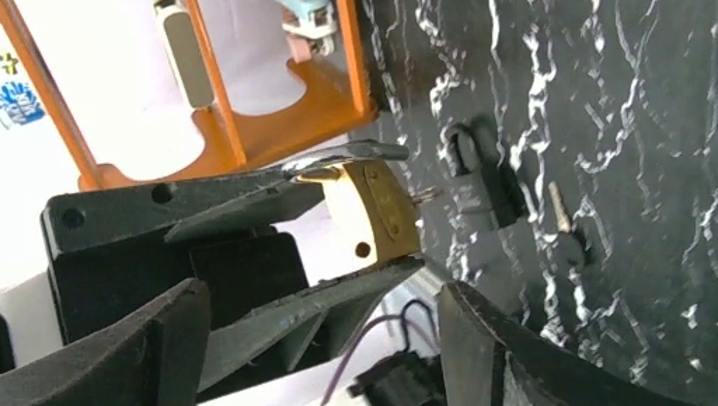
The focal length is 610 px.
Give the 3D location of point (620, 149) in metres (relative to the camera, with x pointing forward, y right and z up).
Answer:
(0.348, 0.149, 0.031)

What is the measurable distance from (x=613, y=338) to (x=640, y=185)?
136 millimetres

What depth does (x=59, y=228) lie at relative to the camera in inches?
8.34

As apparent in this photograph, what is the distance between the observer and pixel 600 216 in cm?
38.8

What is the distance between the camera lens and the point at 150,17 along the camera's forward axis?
2.237ft

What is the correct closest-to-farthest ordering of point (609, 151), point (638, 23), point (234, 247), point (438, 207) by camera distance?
point (234, 247)
point (638, 23)
point (609, 151)
point (438, 207)

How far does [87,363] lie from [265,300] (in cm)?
16.6

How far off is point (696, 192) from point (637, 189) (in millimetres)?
40

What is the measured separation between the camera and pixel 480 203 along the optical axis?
47.4 cm

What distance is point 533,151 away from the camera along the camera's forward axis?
16.74 inches

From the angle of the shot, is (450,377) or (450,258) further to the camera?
(450,258)

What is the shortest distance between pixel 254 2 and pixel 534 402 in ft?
2.316

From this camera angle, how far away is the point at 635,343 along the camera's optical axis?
40.5cm

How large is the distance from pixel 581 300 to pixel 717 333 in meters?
0.115

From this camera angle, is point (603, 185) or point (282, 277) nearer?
point (282, 277)

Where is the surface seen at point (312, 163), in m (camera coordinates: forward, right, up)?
(0.212, -0.016, 0.014)

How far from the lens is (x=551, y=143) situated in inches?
15.90

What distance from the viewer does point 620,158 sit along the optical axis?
0.352 m

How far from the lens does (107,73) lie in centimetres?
68.7

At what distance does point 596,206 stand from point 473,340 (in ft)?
1.015

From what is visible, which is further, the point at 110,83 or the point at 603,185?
the point at 110,83

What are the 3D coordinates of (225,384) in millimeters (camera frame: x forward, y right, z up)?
(228, -51, -69)

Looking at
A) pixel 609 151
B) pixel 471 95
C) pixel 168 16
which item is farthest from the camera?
pixel 168 16
